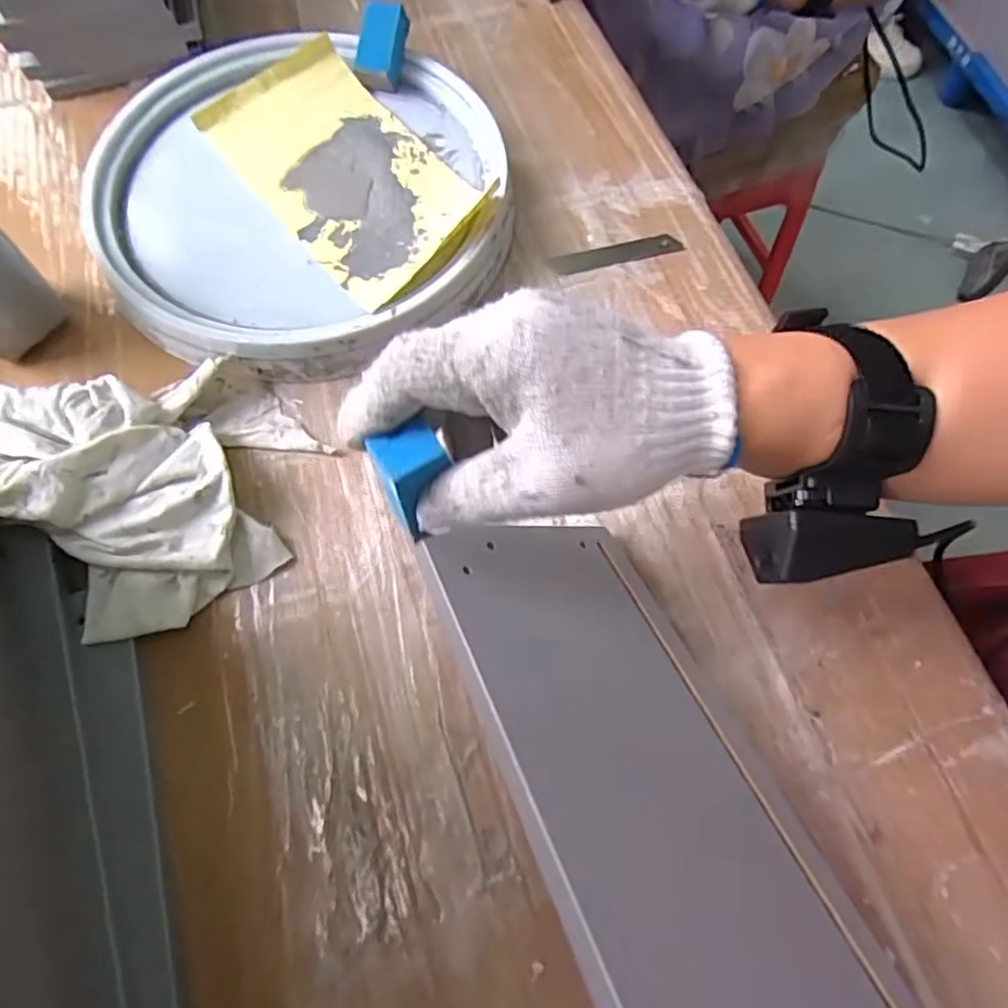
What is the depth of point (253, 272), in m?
0.463
